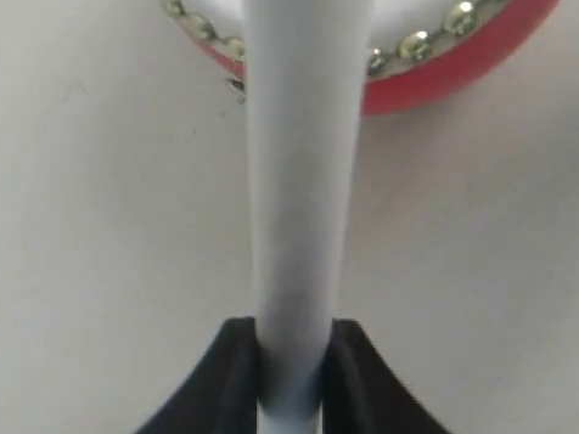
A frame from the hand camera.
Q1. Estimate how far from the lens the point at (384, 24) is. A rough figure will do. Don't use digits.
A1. One hundred forty-four millimetres

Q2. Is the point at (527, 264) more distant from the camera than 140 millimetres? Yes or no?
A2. Yes

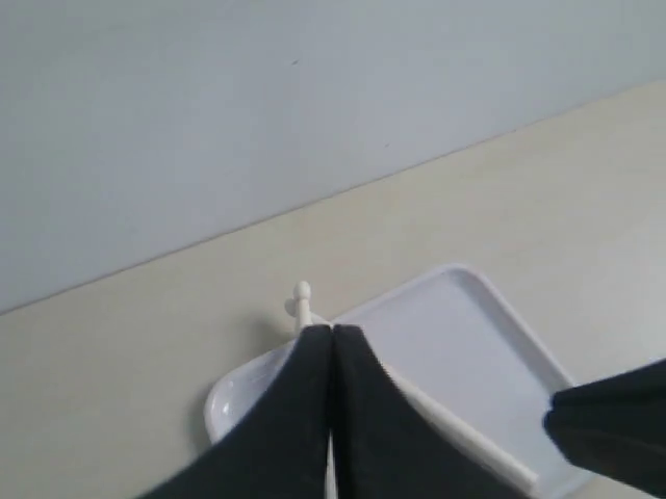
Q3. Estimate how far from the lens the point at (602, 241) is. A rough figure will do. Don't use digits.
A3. Four hundred eighty-nine millimetres

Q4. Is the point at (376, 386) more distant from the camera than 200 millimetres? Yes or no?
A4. No

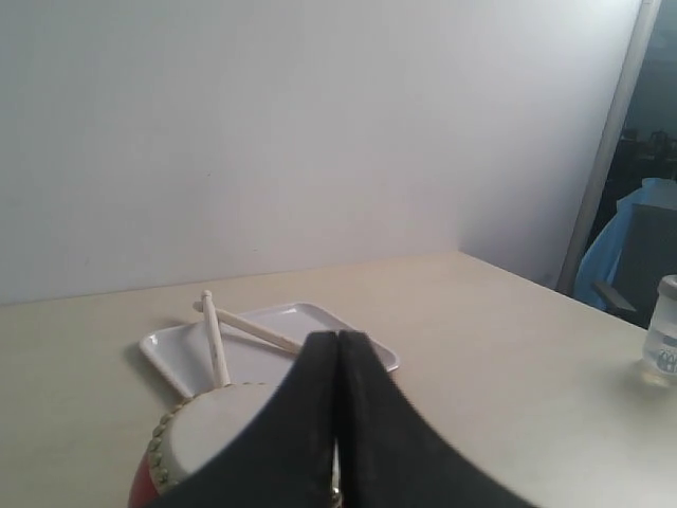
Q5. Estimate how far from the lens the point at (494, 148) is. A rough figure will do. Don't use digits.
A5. One thousand ninety-six millimetres

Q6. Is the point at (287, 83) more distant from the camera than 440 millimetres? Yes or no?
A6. Yes

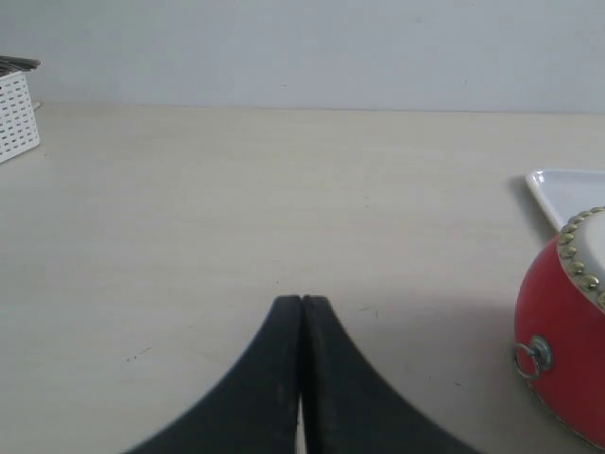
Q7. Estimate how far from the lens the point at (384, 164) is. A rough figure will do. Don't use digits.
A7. Five hundred forty-seven millimetres

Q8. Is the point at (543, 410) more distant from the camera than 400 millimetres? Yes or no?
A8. No

